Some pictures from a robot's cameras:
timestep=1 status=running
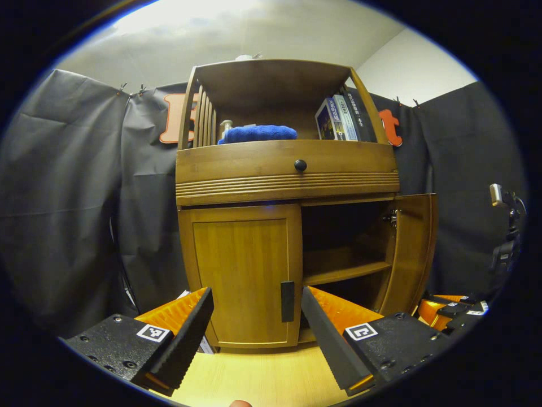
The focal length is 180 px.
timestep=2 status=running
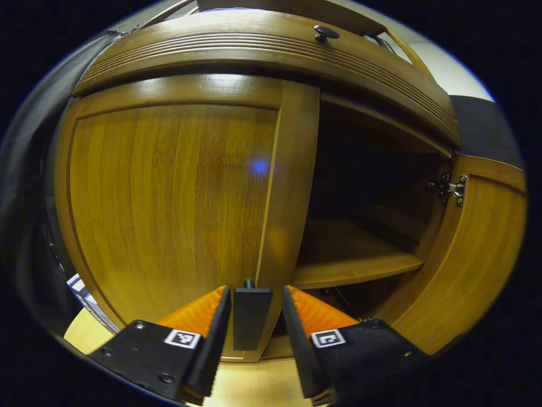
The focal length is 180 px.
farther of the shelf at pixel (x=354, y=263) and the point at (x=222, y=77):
The shelf at pixel (x=354, y=263)
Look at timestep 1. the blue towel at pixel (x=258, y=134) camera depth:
38.8 cm
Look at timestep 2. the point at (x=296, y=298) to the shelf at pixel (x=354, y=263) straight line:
14.7 cm
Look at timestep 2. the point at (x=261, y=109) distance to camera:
11.5 cm
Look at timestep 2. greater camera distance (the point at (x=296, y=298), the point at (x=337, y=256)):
The point at (x=337, y=256)
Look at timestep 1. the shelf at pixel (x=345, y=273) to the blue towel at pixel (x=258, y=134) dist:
44.2 cm
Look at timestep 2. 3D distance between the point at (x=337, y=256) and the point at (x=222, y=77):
27.3 cm
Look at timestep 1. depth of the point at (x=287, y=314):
35.7 cm
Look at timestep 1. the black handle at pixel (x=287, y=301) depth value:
35.6 cm
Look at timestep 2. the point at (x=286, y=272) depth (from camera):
15.3 cm
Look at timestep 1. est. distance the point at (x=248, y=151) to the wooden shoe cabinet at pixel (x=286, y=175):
9.8 cm
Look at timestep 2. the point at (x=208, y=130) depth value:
11.3 cm
